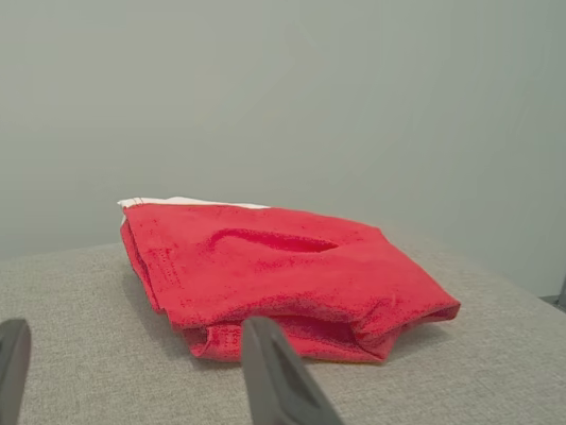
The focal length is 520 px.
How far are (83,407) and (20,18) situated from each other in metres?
0.525

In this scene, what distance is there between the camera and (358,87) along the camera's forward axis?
0.778 meters

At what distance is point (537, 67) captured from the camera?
860 millimetres

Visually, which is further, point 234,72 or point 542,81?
point 542,81

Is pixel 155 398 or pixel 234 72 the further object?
pixel 234 72

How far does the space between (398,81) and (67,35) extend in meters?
0.438

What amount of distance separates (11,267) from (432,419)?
30.5 cm

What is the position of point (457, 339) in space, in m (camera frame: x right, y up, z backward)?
(0.095, -0.072, -0.326)

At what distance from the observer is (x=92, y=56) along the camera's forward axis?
63.1 centimetres

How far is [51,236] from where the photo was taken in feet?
2.242

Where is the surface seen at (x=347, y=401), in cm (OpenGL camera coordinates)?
(3.1, -9.0, -26.0)

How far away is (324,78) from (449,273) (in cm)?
40.9

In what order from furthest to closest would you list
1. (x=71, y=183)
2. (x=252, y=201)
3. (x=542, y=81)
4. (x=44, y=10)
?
1. (x=542, y=81)
2. (x=252, y=201)
3. (x=71, y=183)
4. (x=44, y=10)

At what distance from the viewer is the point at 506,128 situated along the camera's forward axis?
88.2cm

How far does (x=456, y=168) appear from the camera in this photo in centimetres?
87.8

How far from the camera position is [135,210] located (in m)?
0.346

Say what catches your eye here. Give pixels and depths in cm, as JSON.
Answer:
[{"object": "smooth pale wall", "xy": [295, 20], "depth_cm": 71.6}]

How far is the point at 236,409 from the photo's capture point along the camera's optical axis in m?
0.243
